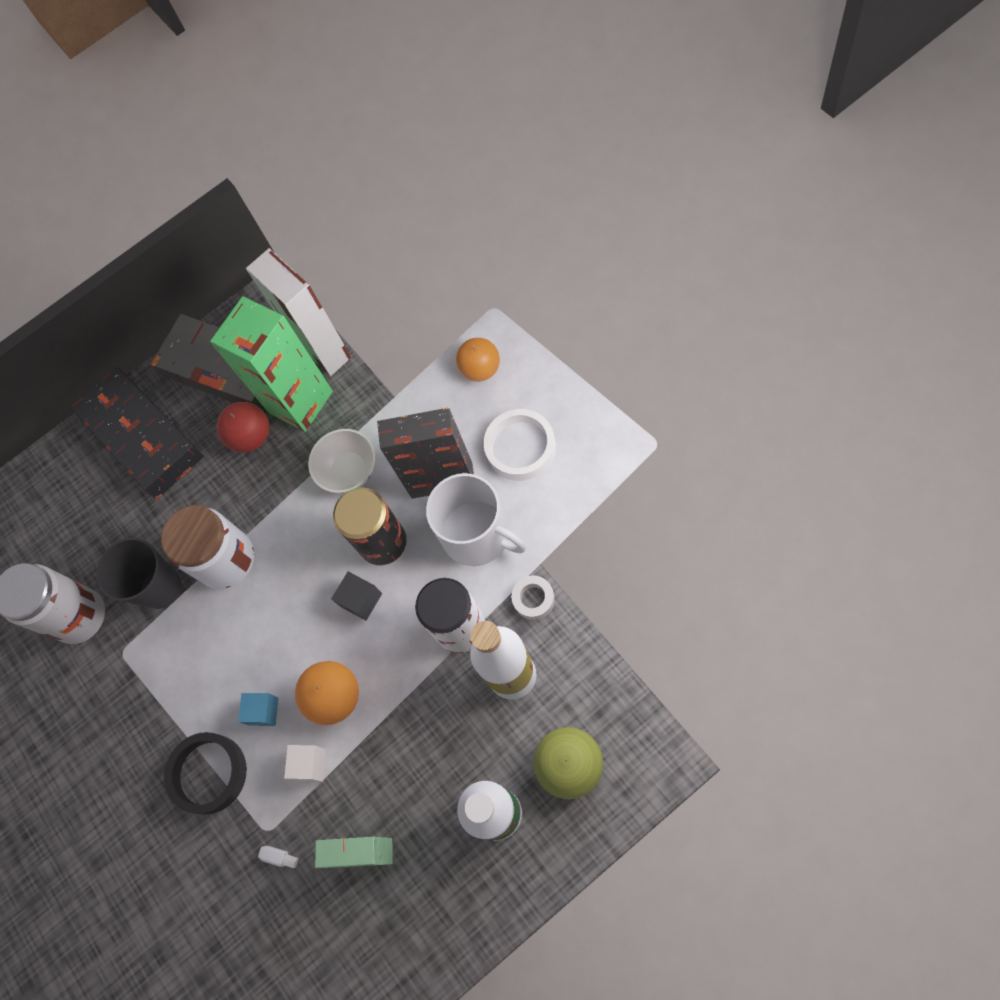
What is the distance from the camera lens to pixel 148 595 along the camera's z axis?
1.227 m

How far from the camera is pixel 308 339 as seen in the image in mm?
1292

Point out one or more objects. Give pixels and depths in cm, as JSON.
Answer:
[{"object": "box", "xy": [299, 310], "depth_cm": 123.8}]

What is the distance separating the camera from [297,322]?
1.251 metres

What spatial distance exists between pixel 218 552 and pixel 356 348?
1.355m

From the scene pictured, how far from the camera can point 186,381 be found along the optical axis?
139.6 cm

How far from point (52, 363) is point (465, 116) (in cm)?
166.4

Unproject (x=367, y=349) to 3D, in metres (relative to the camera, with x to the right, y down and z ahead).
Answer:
(-0.337, -0.383, 2.485)

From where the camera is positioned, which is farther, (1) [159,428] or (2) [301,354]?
(1) [159,428]

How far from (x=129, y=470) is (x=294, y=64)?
195.4cm

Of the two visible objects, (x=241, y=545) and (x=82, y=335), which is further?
(x=82, y=335)

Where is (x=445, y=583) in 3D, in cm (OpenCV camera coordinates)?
(-6.3, 9.7, 113.2)

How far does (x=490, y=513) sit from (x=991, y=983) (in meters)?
1.402

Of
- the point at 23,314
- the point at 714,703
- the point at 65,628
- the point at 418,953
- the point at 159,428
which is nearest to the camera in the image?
the point at 418,953

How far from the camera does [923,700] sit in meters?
2.018

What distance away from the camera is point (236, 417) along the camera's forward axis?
51.65 inches

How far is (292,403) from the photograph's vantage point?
51.11 inches

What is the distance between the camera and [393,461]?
3.888 feet
